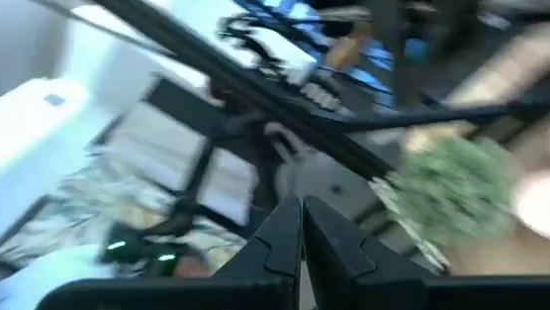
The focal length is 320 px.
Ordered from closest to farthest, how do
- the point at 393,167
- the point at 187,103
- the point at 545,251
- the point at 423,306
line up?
1. the point at 423,306
2. the point at 545,251
3. the point at 393,167
4. the point at 187,103

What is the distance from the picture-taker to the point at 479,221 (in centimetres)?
36.8

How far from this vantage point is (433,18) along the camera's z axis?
8.76 inches

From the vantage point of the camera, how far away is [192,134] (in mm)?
3575

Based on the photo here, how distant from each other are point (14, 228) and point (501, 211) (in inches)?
129.39

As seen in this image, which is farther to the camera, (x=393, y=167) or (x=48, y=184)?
(x=48, y=184)

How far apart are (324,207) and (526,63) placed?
614mm

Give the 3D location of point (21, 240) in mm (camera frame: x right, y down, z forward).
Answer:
(-1985, 666, 2505)

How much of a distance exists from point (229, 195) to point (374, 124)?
2923 mm

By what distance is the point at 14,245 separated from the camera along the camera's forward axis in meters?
2.477

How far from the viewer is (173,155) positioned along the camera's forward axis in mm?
3537

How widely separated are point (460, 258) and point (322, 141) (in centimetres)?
25.8

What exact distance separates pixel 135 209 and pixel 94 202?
345mm

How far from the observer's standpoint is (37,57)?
287.2 cm

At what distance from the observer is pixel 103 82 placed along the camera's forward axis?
3507 millimetres

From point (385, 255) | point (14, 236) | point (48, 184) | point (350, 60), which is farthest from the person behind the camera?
point (48, 184)

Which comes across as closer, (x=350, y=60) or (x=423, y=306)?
(x=423, y=306)

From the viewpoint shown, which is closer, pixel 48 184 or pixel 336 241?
pixel 336 241

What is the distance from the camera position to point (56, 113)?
3203mm

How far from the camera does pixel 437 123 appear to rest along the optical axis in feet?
1.560

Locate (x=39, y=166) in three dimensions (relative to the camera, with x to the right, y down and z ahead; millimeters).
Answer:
(-2176, 110, 2956)

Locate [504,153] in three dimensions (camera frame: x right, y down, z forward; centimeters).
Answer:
(27.5, -0.2, 38.0)

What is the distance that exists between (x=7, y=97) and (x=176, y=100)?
1.525 metres
